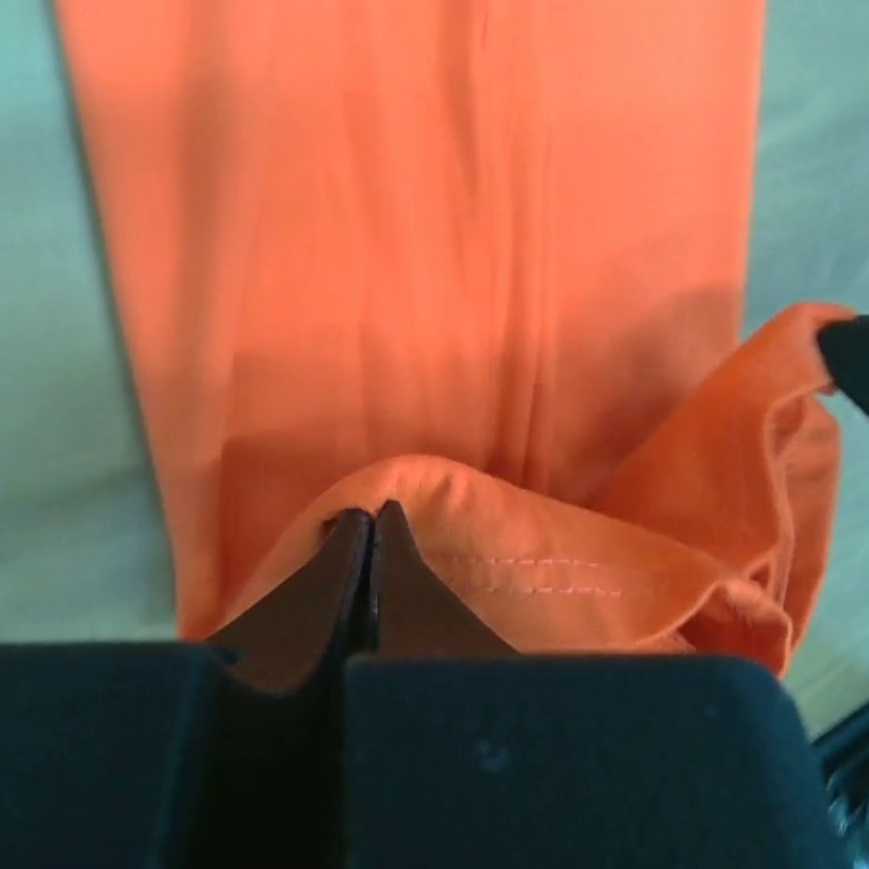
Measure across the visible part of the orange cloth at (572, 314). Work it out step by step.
Real span ~ 18.7 cm
Edges: (120, 314), (841, 314)
Apparent span = 841 - 120 = 721 px
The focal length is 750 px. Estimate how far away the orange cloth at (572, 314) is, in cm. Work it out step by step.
Depth = focal length * real span / apparent span = 750 * 18.7 / 721 = 19.5 cm
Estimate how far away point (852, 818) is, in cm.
45.1
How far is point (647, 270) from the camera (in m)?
0.244
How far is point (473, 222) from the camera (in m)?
0.206
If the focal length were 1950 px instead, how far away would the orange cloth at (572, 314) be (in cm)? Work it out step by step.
Depth = focal length * real span / apparent span = 1950 * 18.7 / 721 = 50.6 cm
